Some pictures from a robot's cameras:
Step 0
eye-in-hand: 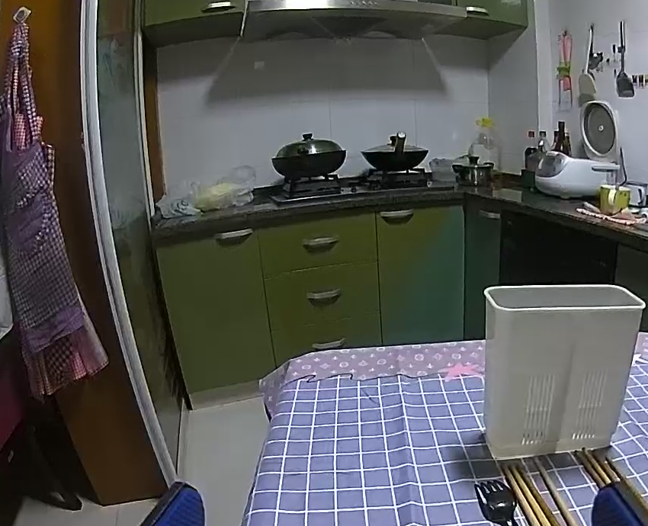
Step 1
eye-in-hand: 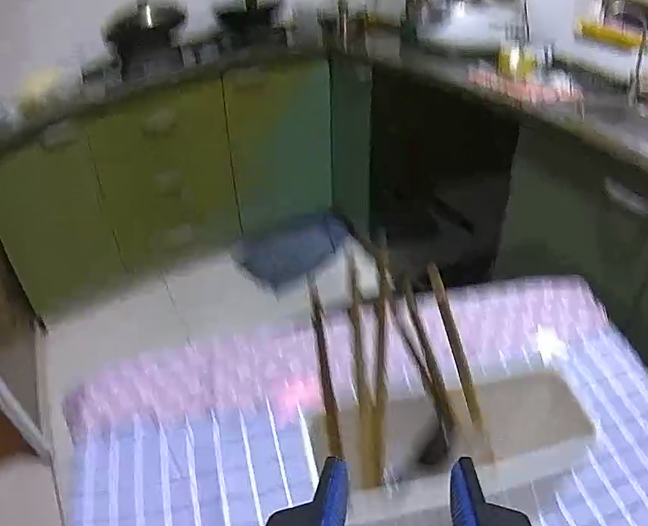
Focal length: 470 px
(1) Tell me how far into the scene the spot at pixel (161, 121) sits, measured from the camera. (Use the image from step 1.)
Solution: Estimated at 4.8ft.
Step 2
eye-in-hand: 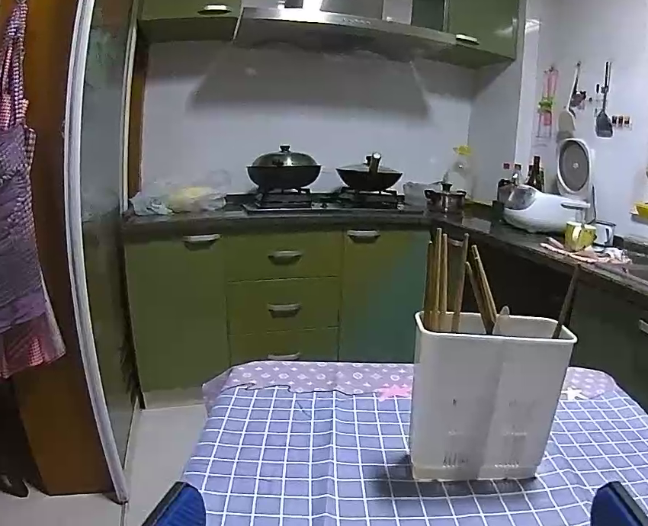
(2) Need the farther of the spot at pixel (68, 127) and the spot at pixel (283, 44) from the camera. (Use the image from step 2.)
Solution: That's the spot at pixel (283, 44).
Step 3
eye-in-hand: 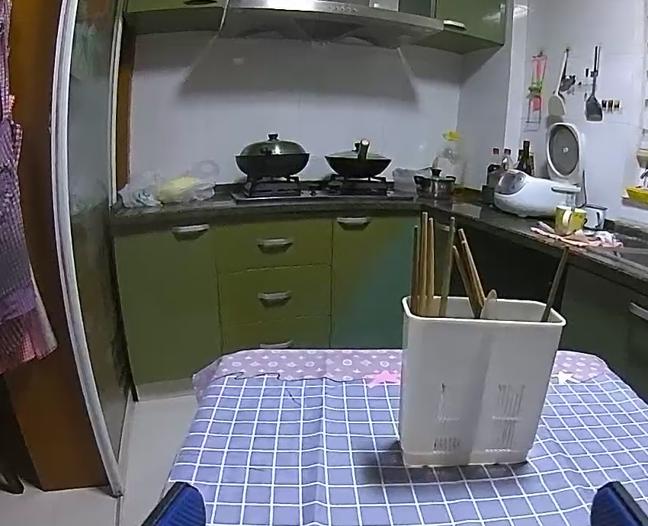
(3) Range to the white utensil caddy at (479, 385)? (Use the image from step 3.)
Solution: It's about 1.3ft away.
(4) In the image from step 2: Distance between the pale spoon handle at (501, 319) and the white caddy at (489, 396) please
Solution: Best guess: 0.3ft.
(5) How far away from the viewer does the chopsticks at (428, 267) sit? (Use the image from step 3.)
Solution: 1.4ft.
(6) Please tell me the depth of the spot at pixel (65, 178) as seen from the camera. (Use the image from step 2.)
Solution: It's about 3.5ft away.
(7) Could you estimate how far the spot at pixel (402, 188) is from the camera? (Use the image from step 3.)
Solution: It's 7.6ft away.
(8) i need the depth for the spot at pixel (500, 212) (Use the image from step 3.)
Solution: Roughly 5.9ft from the viewpoint.
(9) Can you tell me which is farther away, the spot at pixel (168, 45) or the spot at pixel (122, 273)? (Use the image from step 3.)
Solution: My answer is the spot at pixel (168, 45).
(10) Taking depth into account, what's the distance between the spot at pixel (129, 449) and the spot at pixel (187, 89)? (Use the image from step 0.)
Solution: Best guess: 5.4ft.
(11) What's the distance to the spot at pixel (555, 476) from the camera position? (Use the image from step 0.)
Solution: Around 1.2ft.
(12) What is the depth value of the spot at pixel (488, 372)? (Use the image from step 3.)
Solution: About 1.3ft from the camera.
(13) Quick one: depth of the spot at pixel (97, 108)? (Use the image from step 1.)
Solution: Around 4.4ft.
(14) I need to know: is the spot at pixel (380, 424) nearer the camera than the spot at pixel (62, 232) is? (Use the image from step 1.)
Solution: Yes.
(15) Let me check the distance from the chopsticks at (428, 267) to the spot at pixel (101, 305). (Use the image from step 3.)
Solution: That's roughly 4.6ft.
